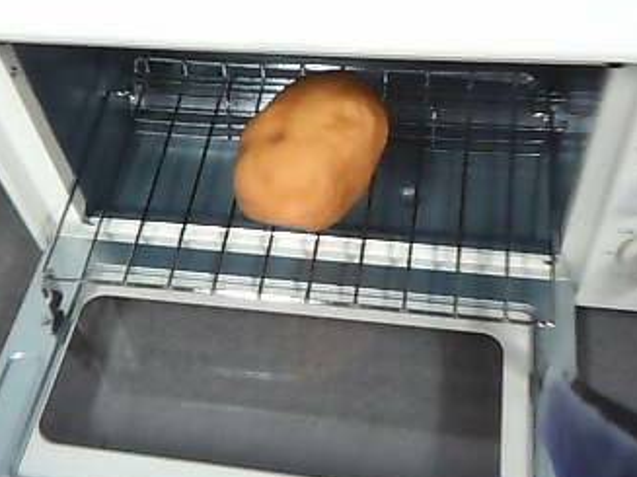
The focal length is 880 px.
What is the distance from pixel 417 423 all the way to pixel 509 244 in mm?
107

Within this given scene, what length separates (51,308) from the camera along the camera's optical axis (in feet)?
1.527

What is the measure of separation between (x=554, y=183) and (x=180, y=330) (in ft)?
0.739

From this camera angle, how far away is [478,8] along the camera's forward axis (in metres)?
0.346

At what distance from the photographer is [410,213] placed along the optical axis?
1.651ft

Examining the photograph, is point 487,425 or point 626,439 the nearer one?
point 626,439

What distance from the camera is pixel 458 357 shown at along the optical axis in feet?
1.600

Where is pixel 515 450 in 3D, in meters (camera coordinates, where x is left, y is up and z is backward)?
(-0.092, -0.100, -0.424)

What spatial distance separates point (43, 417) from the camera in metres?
0.479

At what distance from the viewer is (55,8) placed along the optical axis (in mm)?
361

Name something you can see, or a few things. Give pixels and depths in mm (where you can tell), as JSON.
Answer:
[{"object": "wire rack", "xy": [281, 236]}, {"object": "potato", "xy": [308, 146], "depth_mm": 402}]

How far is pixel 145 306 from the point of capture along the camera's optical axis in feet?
1.688

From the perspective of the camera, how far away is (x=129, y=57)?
0.533 m

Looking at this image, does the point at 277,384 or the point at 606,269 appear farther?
the point at 277,384

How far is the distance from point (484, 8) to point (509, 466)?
20.8 cm

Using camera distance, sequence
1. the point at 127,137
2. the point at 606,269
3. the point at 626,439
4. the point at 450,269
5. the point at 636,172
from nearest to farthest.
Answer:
the point at 626,439 < the point at 636,172 < the point at 606,269 < the point at 450,269 < the point at 127,137

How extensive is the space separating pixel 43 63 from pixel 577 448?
36.6 cm

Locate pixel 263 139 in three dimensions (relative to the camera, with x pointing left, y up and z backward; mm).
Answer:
(26, 47, -410)
